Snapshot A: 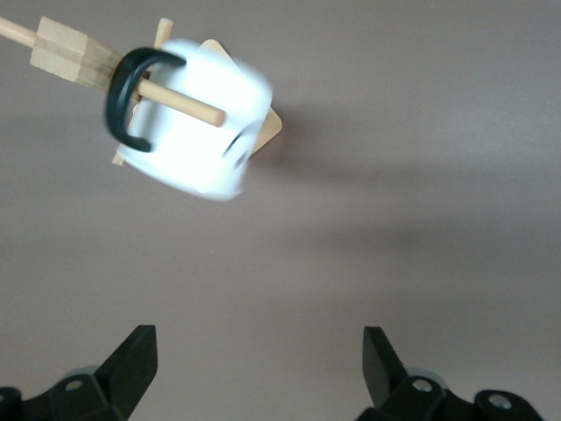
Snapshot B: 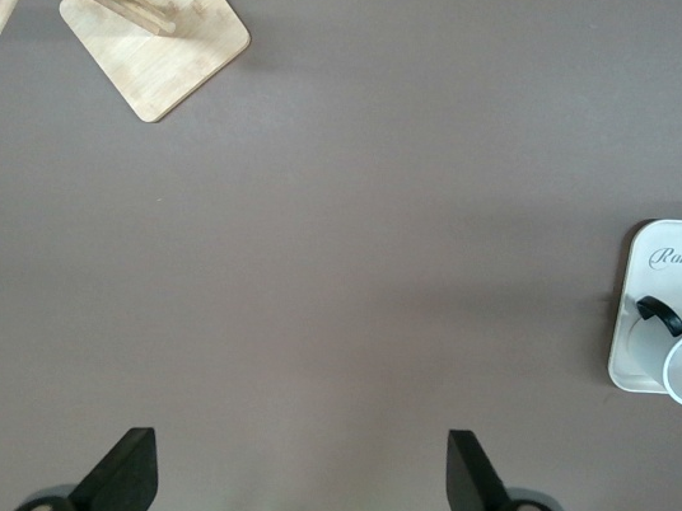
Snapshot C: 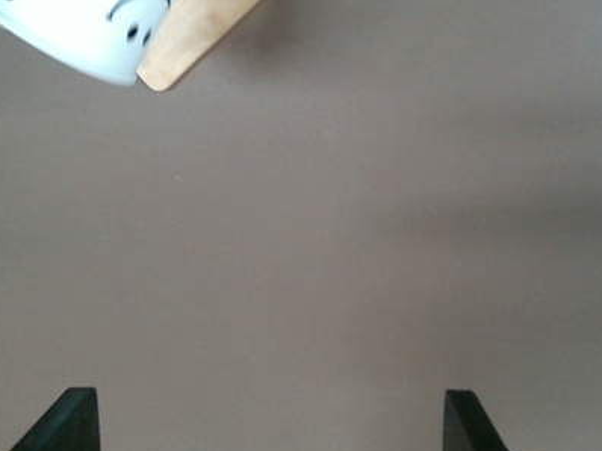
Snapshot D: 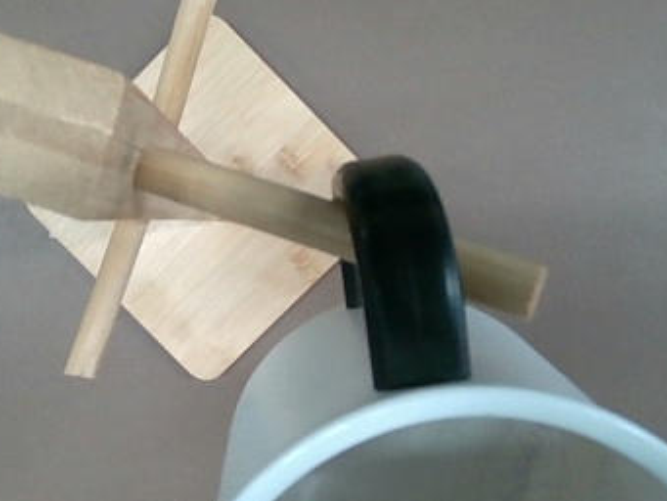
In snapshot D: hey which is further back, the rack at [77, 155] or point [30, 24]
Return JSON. {"value": "point [30, 24]"}
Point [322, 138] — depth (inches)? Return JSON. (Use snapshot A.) {"value_in": 20.1}
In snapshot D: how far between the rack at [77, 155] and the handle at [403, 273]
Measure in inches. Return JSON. {"value_in": 2.3}
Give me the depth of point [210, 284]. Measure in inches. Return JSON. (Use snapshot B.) {"value_in": 24.6}
